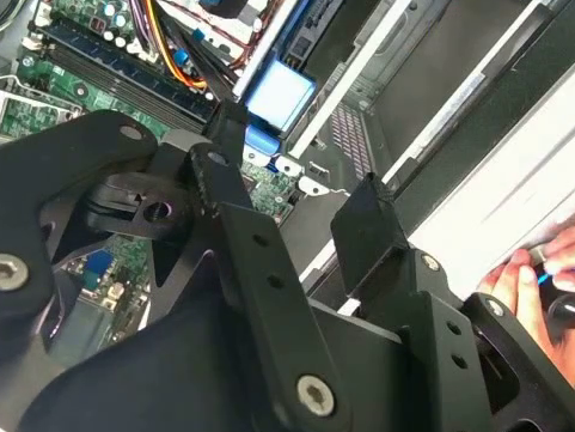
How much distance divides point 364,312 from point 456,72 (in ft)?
0.570

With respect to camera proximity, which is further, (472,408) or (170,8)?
(170,8)

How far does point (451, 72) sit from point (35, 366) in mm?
245

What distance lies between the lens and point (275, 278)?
0.264 ft

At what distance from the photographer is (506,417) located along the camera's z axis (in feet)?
0.331

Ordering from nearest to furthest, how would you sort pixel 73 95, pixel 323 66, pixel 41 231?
pixel 41 231 → pixel 323 66 → pixel 73 95

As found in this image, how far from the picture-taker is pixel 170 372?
65mm

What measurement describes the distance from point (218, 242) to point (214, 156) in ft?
0.106

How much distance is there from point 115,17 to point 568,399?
33.7cm

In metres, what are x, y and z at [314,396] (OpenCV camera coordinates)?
(0.004, 0.024, 0.064)

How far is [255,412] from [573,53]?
0.181 meters

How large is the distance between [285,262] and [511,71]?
0.146 metres

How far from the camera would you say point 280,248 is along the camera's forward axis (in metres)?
0.087

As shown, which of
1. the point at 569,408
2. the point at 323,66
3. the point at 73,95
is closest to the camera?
the point at 569,408

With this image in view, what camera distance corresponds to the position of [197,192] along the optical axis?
0.100 m

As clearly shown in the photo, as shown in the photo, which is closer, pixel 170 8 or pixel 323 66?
pixel 323 66

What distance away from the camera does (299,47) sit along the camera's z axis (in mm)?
202

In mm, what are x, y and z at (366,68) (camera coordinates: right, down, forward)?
(59, -110, 352)

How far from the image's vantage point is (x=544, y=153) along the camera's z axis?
1.291 ft

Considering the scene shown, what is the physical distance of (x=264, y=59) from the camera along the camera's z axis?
21.1 centimetres

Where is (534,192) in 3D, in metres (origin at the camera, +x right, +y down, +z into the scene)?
(0.212, -0.021, 0.413)

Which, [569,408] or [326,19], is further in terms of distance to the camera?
[326,19]

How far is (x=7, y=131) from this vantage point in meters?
0.379
